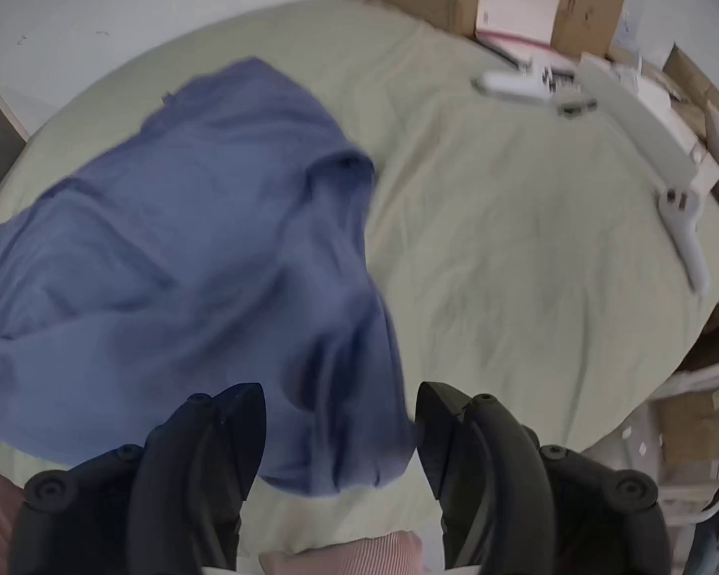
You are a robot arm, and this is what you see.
> Order the point at column 401, row 458 and the point at column 181, row 119 by distance to the camera: which is closest? Reply in plain English.
The point at column 401, row 458, by the look of it.
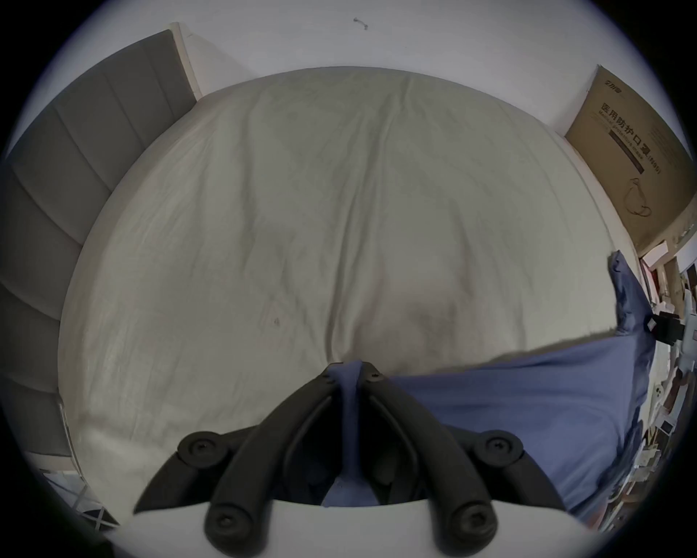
> Order the point at column 416, row 417 and the point at column 180, row 302 by distance to the camera: which is closest? Reply in plain English.
The point at column 416, row 417, by the look of it.
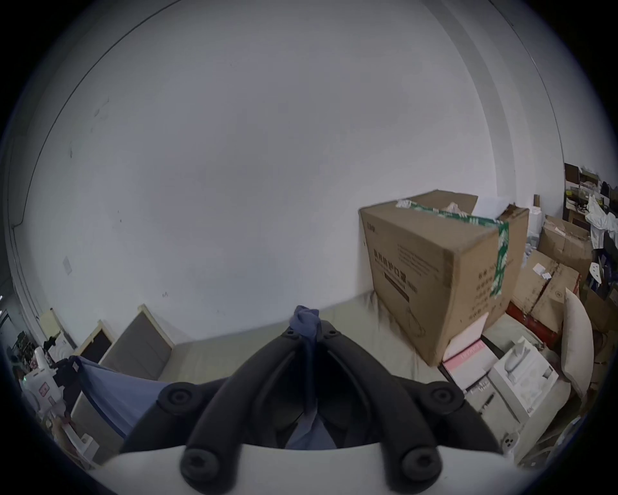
> Order the point at column 351, row 290 and the point at column 344, row 208 by distance to the camera: which is closest? Reply in plain English.
The point at column 344, row 208, by the look of it.
